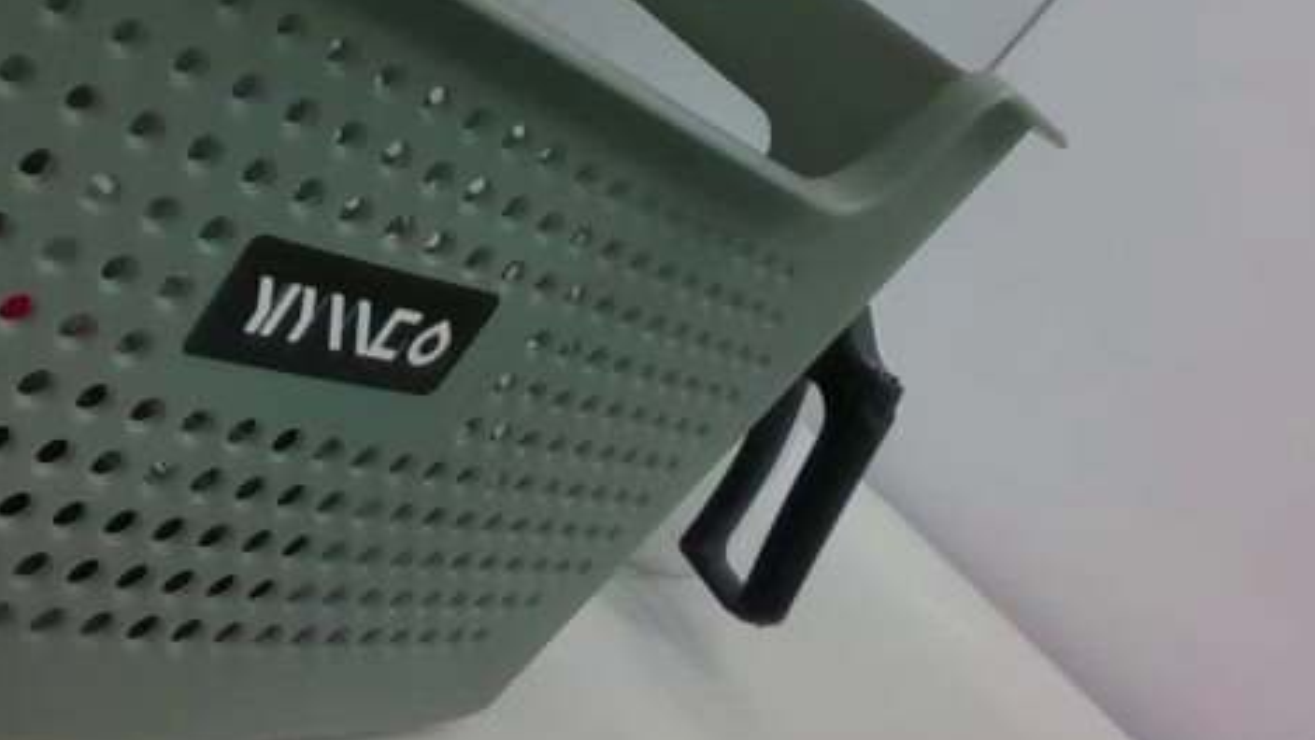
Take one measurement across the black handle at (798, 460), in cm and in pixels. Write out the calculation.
Real span ≈ 9.9 cm
Edges: (720, 601), (871, 329)
Span in pixels = √((871 - 720)² + (601 - 329)²) = 311 px
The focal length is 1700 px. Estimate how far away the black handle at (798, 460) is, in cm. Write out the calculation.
Depth = focal length × real span / span in pixels = 1700 × 9.9 / 311 = 54.1 cm
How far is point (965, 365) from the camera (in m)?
0.936
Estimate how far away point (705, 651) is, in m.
0.559
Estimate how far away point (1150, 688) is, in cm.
86.5
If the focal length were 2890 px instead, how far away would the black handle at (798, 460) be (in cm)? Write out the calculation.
Depth = focal length × real span / span in pixels = 2890 × 9.9 / 311 = 92.0 cm
